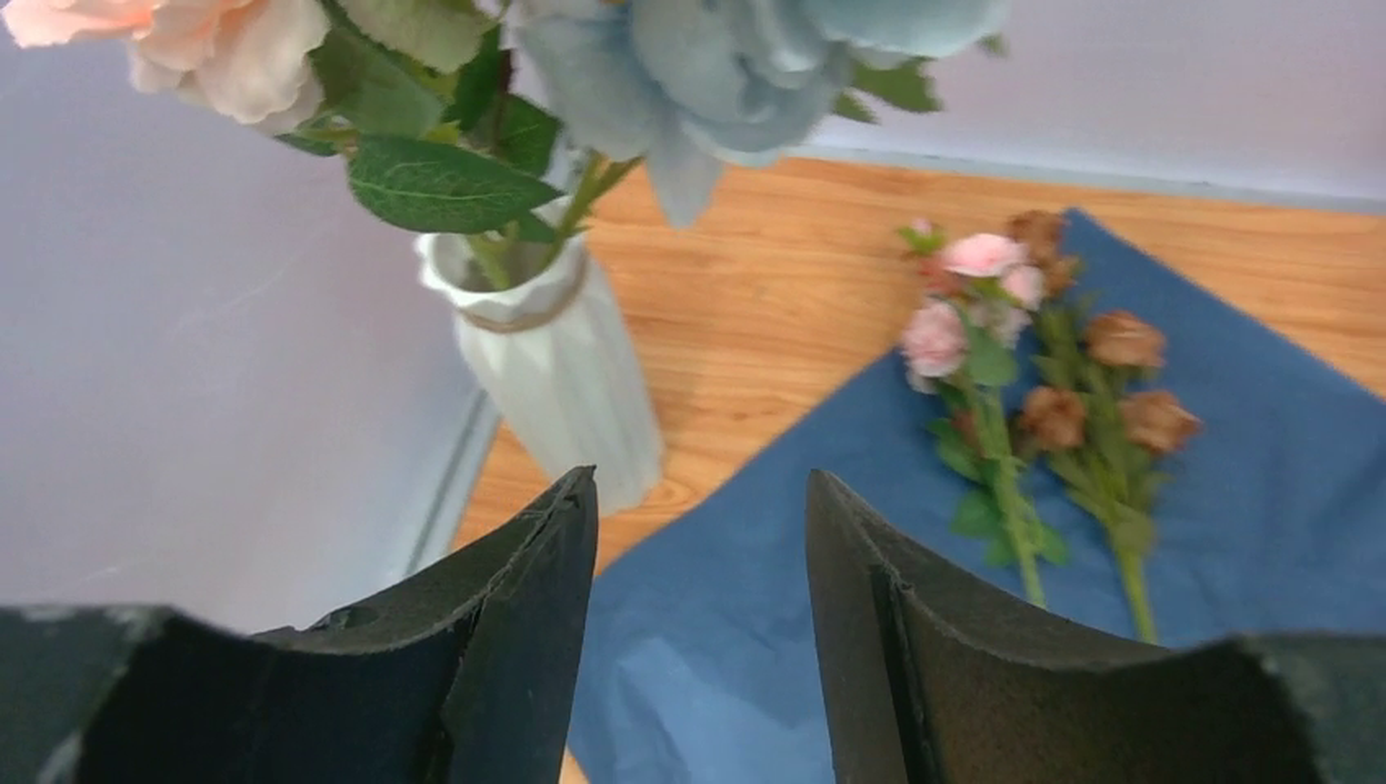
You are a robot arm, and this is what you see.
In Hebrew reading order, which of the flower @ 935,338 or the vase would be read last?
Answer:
The vase
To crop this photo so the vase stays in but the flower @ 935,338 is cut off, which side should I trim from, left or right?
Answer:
Right
